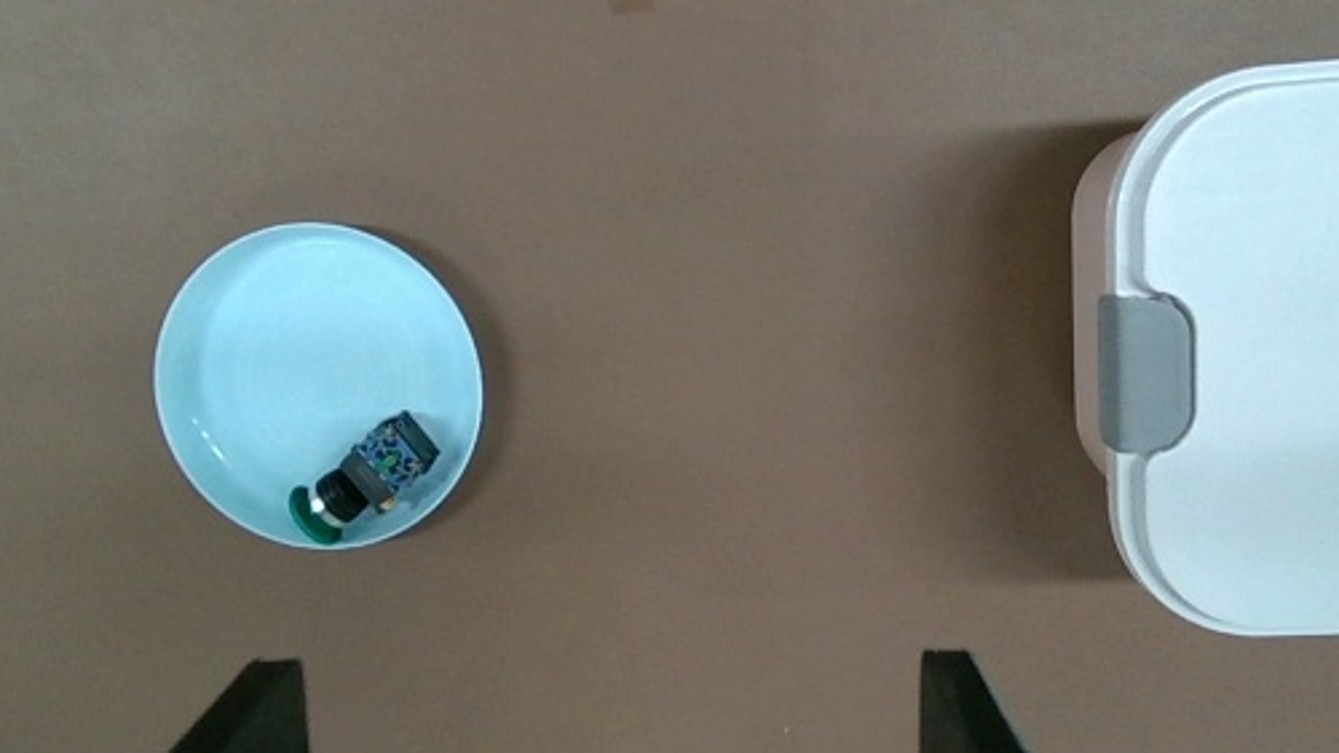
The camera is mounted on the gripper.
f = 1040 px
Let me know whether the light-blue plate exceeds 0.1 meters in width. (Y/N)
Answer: Y
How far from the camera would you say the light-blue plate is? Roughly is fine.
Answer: approximately 0.59 meters
